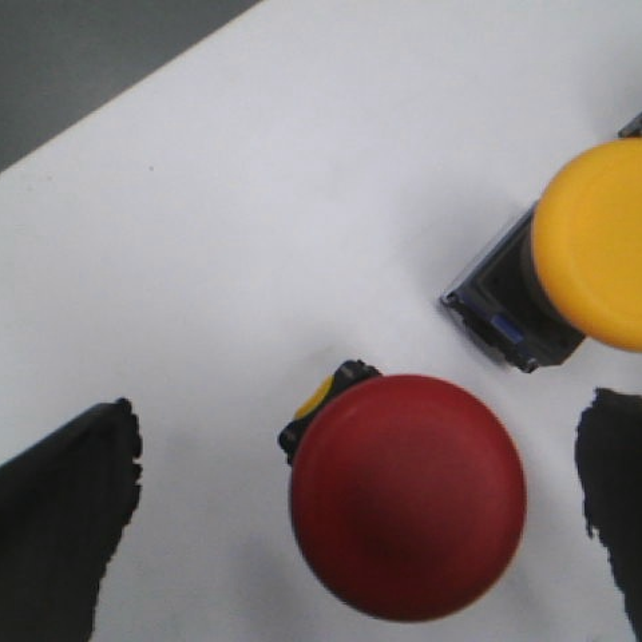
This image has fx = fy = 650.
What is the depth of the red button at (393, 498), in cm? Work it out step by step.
Physical size ≈ 3.8 cm
Endpoints: (316, 576), (486, 406)
Apparent size = √((486 - 316)² + (576 - 406)²) = 240 px
Depth = focal length · physical size / apparent size = 650 · 3.8 / 240 = 10.3 cm
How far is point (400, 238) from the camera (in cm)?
18.7
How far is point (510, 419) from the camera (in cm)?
18.2
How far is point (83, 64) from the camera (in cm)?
95.6
